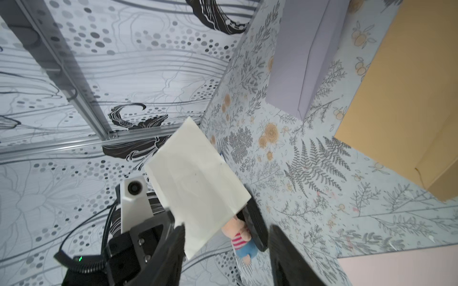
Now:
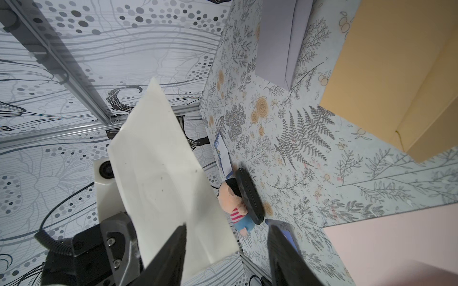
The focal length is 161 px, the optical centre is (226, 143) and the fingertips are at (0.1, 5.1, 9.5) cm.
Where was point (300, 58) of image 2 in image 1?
[315, 93]
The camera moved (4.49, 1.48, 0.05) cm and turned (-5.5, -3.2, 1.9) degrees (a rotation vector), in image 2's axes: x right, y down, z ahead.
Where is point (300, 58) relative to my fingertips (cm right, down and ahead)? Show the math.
Same point in image 1: (315, 93)
Lens distortion: small
Corrected for the turn = (315, 93) rotated by (5.5, 3.2, -1.9) degrees = (329, 70)
Disparity in x = 329 - 300 = 29 px
Pixels from centre = 329 - 226 = 103 px
Depth = (focal length * move right - pixels from centre * move ahead) / disparity = (161 * 4.49 - 103 * 0.05) / 29 = (722.89 - 5.15) / 29 = 717.74 / 29 = 24.7 cm
Right of the camera ~ 11.4 cm
Down from the camera ~ -12.1 cm
Offset = (right, down, depth) - fingertips = (11.4, -12.1, 24.7) - (0.1, 5.1, 9.5) = (11.3, -17.2, 15.2) cm
Between the fingers? no
